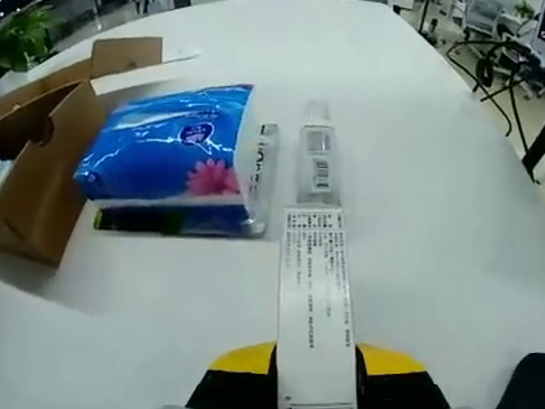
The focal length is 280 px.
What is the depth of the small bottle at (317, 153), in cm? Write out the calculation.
Physical span ≈ 2.7 cm
Endpoints: (299, 153), (337, 153)
Span in pixels = 337 − 299 = 38 px
Distance from the camera = focal length × physical span / span in pixels = 280 × 2.7 / 38 = 19.9 cm
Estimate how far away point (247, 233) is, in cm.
18.6
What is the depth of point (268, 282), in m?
0.169
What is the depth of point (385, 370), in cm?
8.1
